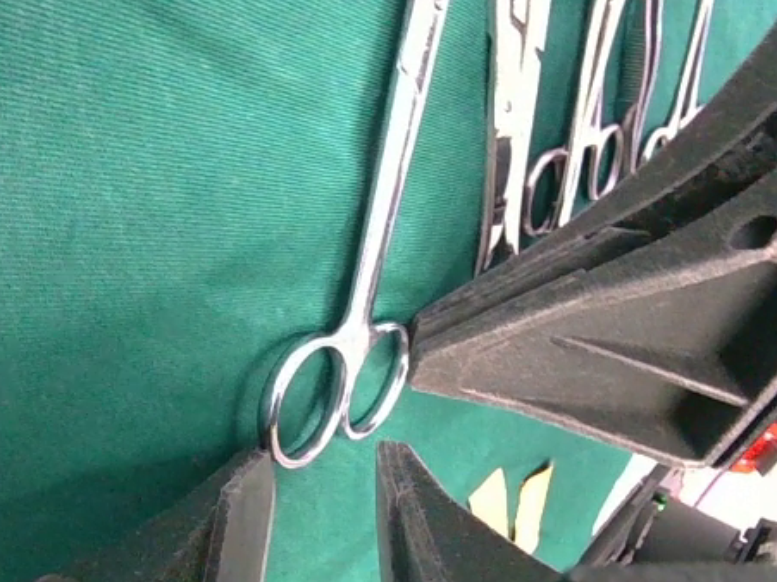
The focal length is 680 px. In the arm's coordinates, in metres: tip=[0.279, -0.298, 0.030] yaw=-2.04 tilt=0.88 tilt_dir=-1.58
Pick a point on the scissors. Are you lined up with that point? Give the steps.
Scissors: pixel (355, 338)
Spot straight below the gripper: (301, 445)
Offset right in the image ≈ 0.017 m
Offset up in the image ≈ 0.021 m
Image right, in the arm's axes = (cos(yaw), sin(yaw)) = (cos(-2.04), sin(-2.04)) = (-0.452, -0.892)
Image up, in the arm's axes = (-sin(yaw), cos(yaw)) = (0.892, -0.452)
Move = offset right × image right + offset up × image up = 0.017 × (-0.452, -0.892) + 0.021 × (0.892, -0.452) = (0.011, -0.025) m
New position = tip + move = (0.279, -0.298) + (0.011, -0.025) = (0.290, -0.323) m
Distance to move = √(0.011² + (-0.025)²) = 0.027 m
Lined up (within 0.02 m)? 0.027 ≥ 0.02, so no
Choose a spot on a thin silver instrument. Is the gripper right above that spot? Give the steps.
Thin silver instrument: pixel (524, 12)
Spot straight below the gripper: (301, 445)
Offset right in the image ≈ 0.076 m
Offset up in the image ≈ 0.085 m
Image right, in the arm's axes = (cos(yaw), sin(yaw)) = (cos(-2.04), sin(-2.04)) = (-0.452, -0.892)
Image up, in the arm's axes = (-sin(yaw), cos(yaw)) = (0.892, -0.452)
Move = offset right × image right + offset up × image up = 0.076 × (-0.452, -0.892) + 0.085 × (0.892, -0.452) = (0.041, -0.106) m
New position = tip + move = (0.279, -0.298) + (0.041, -0.106) = (0.320, -0.404) m
Distance to move = √(0.041² + (-0.106)²) = 0.114 m
Lined up (within 0.02 m)? 0.114 ≥ 0.02, so no
